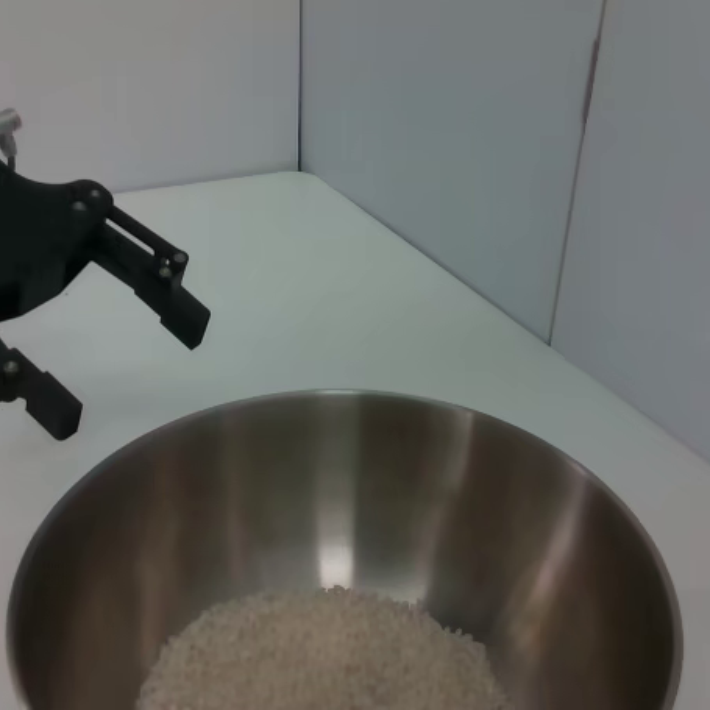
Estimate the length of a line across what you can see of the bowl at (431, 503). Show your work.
True span ≈ 21.1 cm
Edge pixels: (27, 550), (656, 550)
Apparent span = 656 - 27 = 629 px
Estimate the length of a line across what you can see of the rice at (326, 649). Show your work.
True span ≈ 12.7 cm
Edge pixels: (163, 649), (482, 649)
Apparent span = 482 - 163 = 319 px
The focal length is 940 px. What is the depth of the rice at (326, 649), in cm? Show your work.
Depth = focal length × true span / apparent span = 940 × 12.7 / 319 = 37.4 cm
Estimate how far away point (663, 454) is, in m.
0.531
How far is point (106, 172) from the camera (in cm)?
84.0
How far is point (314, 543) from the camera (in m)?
0.413
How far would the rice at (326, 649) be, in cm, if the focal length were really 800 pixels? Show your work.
Depth = focal length × true span / apparent span = 800 × 12.7 / 319 = 31.8 cm
